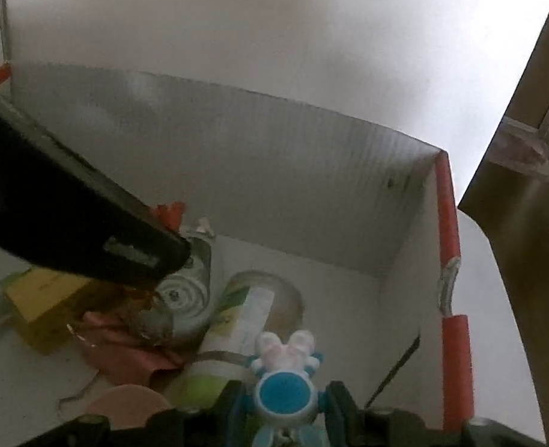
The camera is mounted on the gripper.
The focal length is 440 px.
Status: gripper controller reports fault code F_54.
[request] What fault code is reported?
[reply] The reported fault code is F_54.
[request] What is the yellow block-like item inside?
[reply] The yellow block-like item is inside a white box with red edges.
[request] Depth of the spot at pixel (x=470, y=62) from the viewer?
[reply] about 920 mm
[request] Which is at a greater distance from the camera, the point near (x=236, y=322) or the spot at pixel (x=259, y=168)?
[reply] the spot at pixel (x=259, y=168)
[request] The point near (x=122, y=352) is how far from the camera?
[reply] about 204 mm
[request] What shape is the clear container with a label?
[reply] It is roughly cylindrical.
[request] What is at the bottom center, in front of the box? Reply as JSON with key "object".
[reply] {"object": "small toy figure with rabbit-like ears and a round blue face"}
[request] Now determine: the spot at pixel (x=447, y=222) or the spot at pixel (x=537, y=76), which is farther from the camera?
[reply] the spot at pixel (x=537, y=76)
